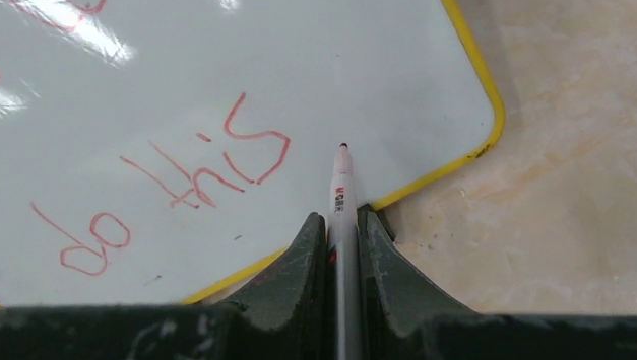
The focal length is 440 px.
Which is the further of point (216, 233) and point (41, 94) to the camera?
point (216, 233)

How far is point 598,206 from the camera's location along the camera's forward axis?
0.23 m

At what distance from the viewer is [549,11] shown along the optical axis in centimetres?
27.8

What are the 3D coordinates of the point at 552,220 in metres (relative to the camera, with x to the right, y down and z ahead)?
(0.136, 0.024, 0.245)

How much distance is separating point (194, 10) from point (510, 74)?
199mm

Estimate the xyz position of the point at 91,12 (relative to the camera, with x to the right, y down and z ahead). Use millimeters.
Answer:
(-105, -79, 211)

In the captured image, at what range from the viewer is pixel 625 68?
0.811ft

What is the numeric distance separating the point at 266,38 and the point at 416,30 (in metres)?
0.07

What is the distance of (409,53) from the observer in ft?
0.71

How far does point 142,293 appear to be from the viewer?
12.03 inches

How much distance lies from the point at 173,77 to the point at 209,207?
80 mm

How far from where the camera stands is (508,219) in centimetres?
25.6

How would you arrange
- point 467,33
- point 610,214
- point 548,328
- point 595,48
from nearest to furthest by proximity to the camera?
1. point 548,328
2. point 467,33
3. point 610,214
4. point 595,48

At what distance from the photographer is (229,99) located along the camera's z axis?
0.23 metres

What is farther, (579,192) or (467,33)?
(579,192)

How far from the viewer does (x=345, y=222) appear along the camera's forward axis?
0.14 meters

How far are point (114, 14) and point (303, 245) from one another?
165mm

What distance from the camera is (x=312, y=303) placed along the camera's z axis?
0.09 metres

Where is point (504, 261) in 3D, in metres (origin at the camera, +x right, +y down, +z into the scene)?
(0.109, 0.048, 0.251)

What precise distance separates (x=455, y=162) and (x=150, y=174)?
0.17 m

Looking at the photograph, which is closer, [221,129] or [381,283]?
[381,283]

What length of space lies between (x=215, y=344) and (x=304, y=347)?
0.04 m

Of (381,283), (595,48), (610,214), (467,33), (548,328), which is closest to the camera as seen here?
(548,328)
